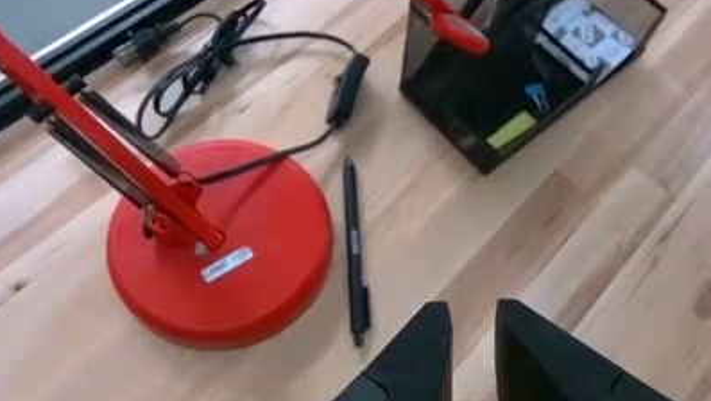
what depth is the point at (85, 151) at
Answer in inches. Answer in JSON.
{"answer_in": 12.6}
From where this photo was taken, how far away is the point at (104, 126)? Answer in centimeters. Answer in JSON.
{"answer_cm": 33.9}
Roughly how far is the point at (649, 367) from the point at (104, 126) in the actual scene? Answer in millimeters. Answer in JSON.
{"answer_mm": 379}
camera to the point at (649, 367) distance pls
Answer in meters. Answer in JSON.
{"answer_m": 0.379}
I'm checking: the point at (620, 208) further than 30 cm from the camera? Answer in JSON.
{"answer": true}
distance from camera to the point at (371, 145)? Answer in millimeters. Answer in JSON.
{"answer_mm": 461}
